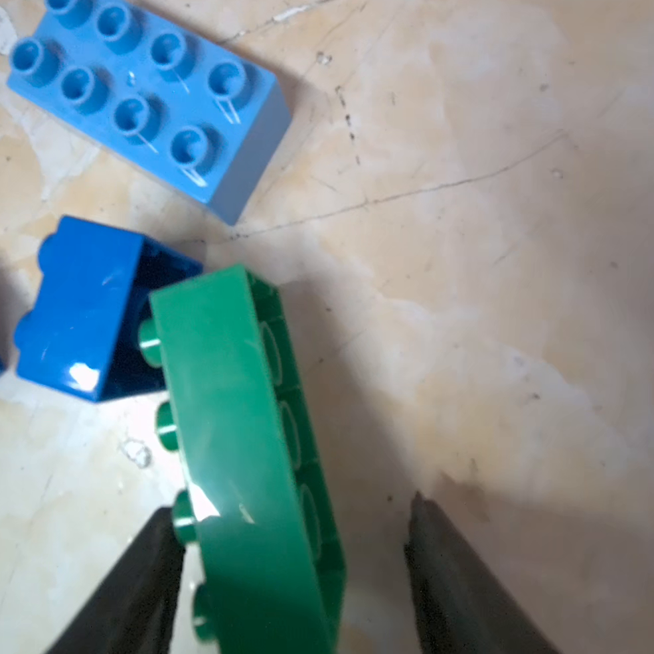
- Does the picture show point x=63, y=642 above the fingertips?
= no
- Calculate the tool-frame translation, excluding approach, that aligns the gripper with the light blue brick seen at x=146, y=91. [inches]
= left: 1.4 and up: 3.1
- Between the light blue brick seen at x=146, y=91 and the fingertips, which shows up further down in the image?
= the fingertips
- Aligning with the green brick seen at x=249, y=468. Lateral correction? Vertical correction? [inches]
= left: 0.3 and up: 1.0
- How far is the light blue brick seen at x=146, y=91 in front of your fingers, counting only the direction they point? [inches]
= 2.1
